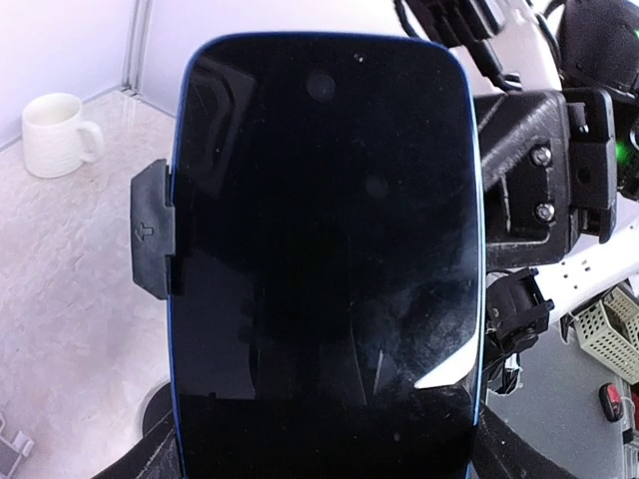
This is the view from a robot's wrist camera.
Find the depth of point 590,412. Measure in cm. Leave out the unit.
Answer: 45.6
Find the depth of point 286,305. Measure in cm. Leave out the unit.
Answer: 7.1
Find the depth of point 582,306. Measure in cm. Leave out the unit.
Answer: 55.7
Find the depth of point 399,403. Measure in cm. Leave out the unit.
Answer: 7.0
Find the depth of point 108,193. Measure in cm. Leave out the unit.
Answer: 41.0
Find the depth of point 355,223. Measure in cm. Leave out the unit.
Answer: 7.3
